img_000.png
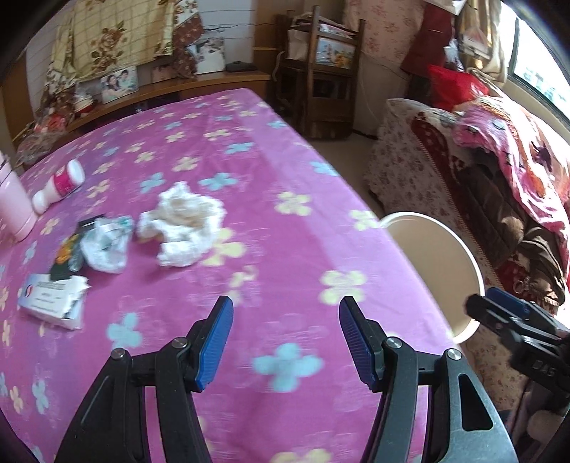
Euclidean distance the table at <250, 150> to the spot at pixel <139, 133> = 11.1 in
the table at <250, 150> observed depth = 11.8 in
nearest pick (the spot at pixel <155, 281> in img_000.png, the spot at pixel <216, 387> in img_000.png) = The spot at pixel <216, 387> in img_000.png
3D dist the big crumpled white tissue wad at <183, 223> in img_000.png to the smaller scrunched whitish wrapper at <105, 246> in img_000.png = 3.3 in
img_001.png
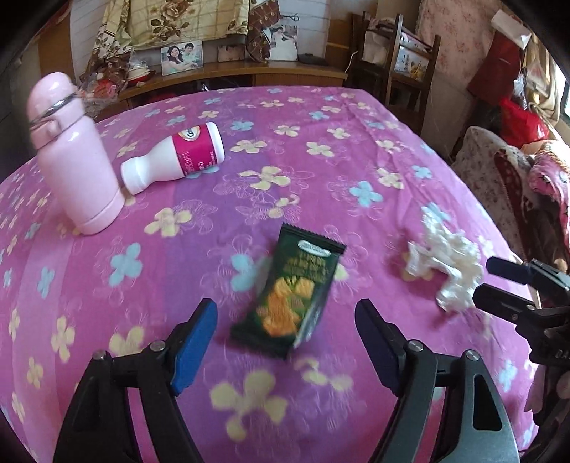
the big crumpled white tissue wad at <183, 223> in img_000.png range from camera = 7.0 in
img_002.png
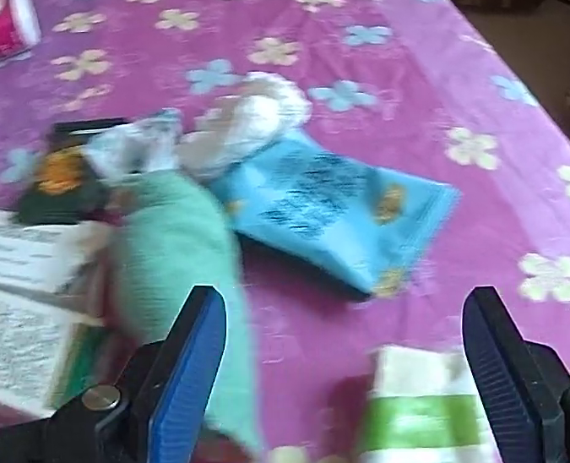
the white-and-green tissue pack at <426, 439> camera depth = 7.5 in
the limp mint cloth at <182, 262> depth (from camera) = 7.7 in
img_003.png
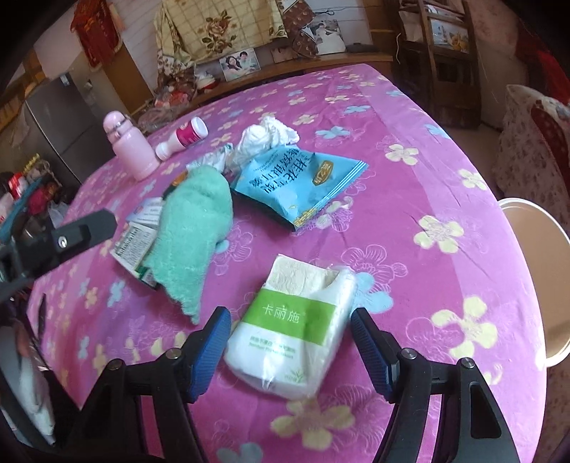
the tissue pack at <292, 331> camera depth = 4.4 in
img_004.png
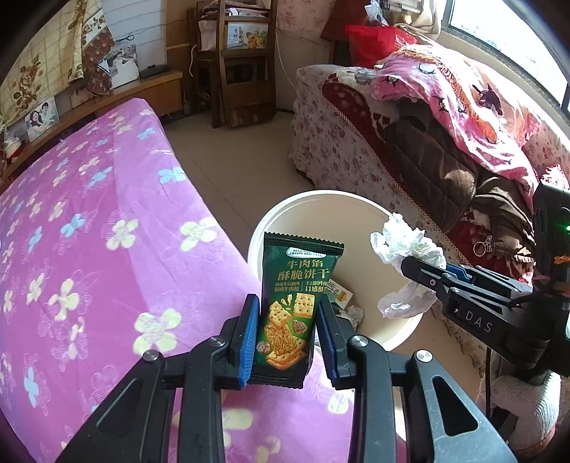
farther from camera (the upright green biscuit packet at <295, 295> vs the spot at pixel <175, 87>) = The spot at pixel <175, 87>
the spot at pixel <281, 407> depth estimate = 4.3 in
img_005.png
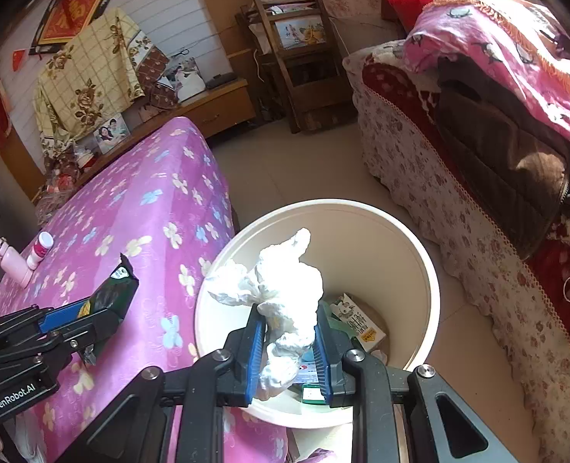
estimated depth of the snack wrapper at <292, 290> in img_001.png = 5.1 in
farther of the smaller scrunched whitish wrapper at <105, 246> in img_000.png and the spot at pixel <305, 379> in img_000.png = The smaller scrunched whitish wrapper at <105, 246> in img_000.png
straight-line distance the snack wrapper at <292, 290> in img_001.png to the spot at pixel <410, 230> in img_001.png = 5.6 in
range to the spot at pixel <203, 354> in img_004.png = 2.7 in
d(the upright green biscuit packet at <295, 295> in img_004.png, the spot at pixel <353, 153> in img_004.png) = 23.9 in
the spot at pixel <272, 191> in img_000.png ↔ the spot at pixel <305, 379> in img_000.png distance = 7.6 in
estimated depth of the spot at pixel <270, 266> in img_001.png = 5.9 in
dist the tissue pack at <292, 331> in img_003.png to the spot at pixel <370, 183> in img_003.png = 5.6 in
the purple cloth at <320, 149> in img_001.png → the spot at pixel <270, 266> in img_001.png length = 7.3 in
